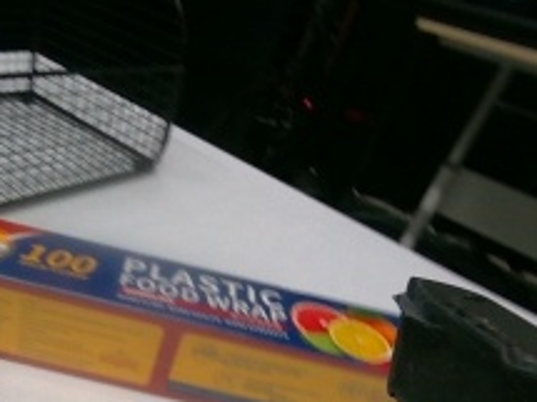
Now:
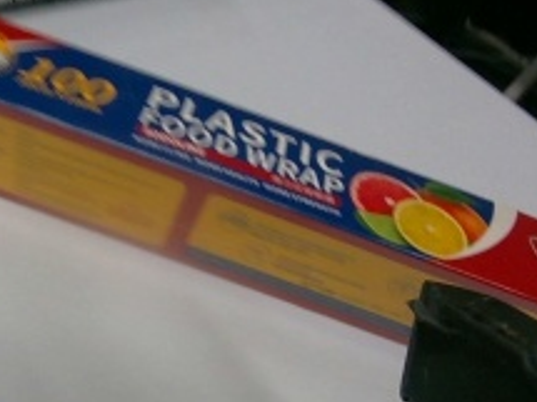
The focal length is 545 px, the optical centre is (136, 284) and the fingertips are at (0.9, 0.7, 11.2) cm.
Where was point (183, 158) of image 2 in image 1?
[158, 307]
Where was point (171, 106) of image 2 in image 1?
[141, 270]
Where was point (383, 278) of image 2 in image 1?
[333, 385]
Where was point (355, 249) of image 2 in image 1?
[304, 363]
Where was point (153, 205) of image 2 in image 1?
[138, 349]
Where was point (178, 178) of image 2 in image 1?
[156, 323]
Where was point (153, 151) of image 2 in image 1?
[134, 304]
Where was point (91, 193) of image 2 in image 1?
[83, 345]
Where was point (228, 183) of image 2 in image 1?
[195, 322]
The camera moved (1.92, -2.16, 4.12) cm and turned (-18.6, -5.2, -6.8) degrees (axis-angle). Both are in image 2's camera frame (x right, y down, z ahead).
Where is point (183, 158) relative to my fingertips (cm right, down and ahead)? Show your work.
Same point in image 1: (158, 307)
Lens distortion: small
Corrected for the turn = (158, 307) rotated by (18.6, 5.2, 6.8) degrees = (218, 131)
Parallax in x = 218 - 183 = 35 px
Pixels from centre = 218 - 136 = 82 px
Depth = (focal length * move right - pixels from centre * move ahead) / parallax = (545 * 1.92 - 82 * 4.12) / 35 = (1046.4 - 337.84) / 35 = 708.56 / 35 = 20.2 cm
Right of the camera = (x - centre x) * depth / focal length = (183 - 136) * 20.2 / 545 = 1.7 cm
Down from the camera = (y - centre y) * depth / focal length = (158 - 284) * 20.2 / 545 = -4.7 cm
Offset = (right, down, depth) - fingertips = (1.7, -4.7, 20.2) - (0.9, 0.7, 11.2) = (0.8, -5.4, 9.0) cm
Between the fingers? no
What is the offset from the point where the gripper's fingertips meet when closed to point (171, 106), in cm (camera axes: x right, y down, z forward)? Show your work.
Same point in image 1: (141, 270)
Lens distortion: small
Corrected for the turn = (141, 270) rotated by (18.6, 5.2, 6.8) degrees = (206, 88)
Parallax in x = 206 - 171 = 35 px
Pixels from centre = 206 - 136 = 70 px
Depth = (focal length * move right - pixels from centre * move ahead) / parallax = (545 * 1.92 - 70 * 4.12) / 35 = (1046.4 - 288.4) / 35 = 758 / 35 = 21.7 cm
Right of the camera = (x - centre x) * depth / focal length = (171 - 136) * 21.7 / 545 = 1.4 cm
Down from the camera = (y - centre y) * depth / focal length = (106 - 284) * 21.7 / 545 = -7.1 cm
Offset = (right, down, depth) - fingertips = (1.4, -7.1, 21.7) - (0.9, 0.7, 11.2) = (0.5, -7.8, 10.5) cm
Between the fingers? no
